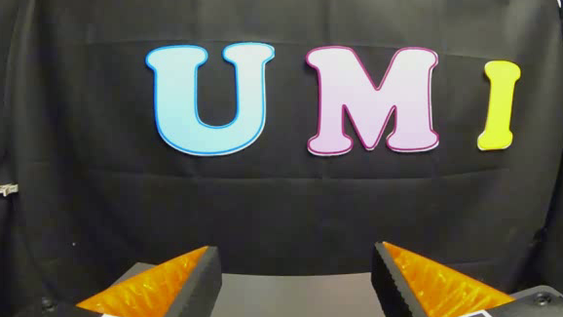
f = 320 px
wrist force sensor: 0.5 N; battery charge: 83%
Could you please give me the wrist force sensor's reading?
0.5 N
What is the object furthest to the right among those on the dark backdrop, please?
It is a yellow cutout of the letter I.
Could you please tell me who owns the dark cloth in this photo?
Can't tell from the photo.
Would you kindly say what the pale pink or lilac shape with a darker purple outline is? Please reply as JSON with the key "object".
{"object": "letter M cutout"}
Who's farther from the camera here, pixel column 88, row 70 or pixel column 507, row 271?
pixel column 507, row 271
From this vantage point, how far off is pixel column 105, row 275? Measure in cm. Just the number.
79.2
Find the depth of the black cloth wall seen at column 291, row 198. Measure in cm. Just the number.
80.6
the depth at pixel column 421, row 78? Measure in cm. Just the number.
77.0
